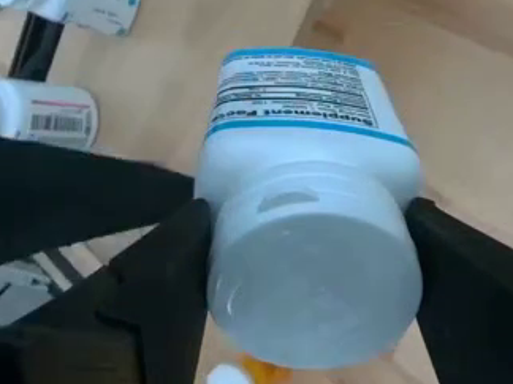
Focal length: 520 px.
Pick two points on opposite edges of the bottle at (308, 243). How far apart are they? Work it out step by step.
Real span ≈ 7.0 cm
Opposite edges: (303, 49), (312, 368)
Apparent span = √((312 − 303)² + (368 − 49)²) = 319 px
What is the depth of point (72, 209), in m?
0.133
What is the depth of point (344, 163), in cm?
9.4
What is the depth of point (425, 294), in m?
0.091
